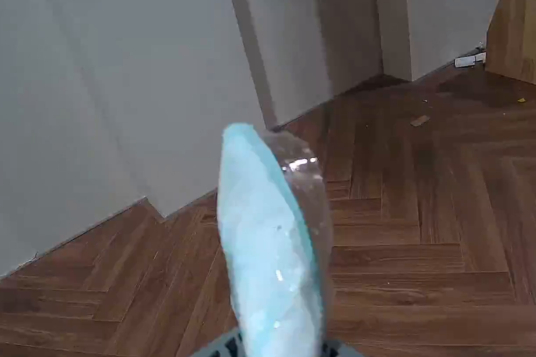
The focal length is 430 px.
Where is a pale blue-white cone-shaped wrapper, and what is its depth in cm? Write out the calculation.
Position in the image: (271, 272)
Edge pixels: (231, 298), (327, 284)
Size in pixels = √((327 - 231)² + (298 - 284)²) = 97 px
Physical size ≈ 2.3 cm
Depth = focal length · physical size / size in pixels = 430 · 2.3 / 97 = 10.2 cm
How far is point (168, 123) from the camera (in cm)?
139.8
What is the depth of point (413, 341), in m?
0.96
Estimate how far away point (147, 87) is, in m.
1.31
